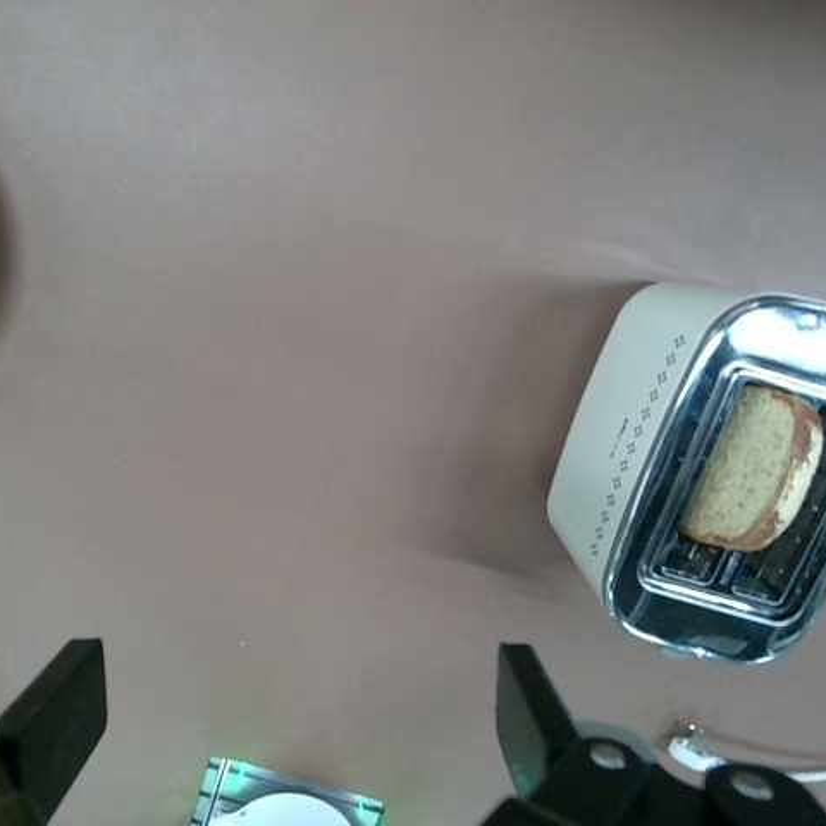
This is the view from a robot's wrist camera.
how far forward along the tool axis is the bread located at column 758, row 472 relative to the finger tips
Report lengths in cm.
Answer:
Approximately 24.3 cm.
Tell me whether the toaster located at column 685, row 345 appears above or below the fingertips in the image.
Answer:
Above.
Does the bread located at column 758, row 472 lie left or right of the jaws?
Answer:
right
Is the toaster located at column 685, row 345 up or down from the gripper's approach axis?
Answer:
Up.
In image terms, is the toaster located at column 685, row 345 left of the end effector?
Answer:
No.
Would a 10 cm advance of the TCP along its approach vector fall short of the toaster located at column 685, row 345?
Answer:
Yes.
